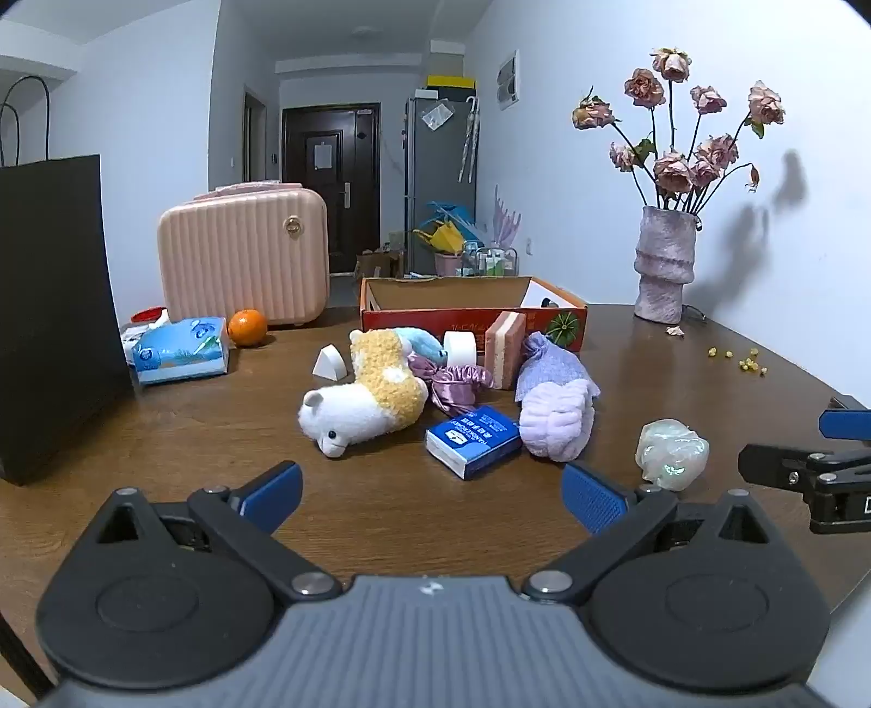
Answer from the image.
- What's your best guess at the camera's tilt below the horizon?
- About 22 deg
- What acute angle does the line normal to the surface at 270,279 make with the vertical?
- About 90 deg
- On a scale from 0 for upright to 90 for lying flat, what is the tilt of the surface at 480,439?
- About 81 deg
